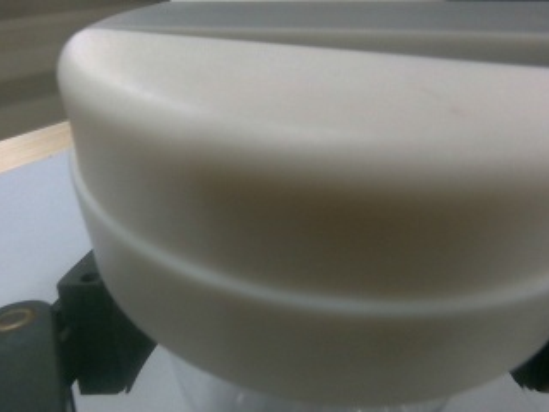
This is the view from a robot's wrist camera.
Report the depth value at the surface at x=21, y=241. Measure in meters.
0.185
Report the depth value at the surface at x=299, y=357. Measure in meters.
0.054
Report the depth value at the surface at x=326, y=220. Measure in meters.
0.047
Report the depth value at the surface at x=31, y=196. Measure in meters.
0.214
